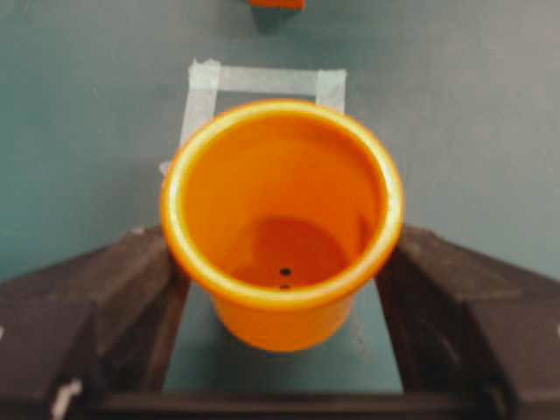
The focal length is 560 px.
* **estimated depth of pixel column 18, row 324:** 0.079 m
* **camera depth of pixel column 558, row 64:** 0.222 m
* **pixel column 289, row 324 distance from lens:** 0.123 m
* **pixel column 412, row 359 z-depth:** 0.121 m
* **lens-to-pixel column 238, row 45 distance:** 0.224 m
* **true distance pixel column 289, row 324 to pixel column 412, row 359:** 0.028 m
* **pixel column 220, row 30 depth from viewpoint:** 0.228 m
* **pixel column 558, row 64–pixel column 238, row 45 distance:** 0.129 m
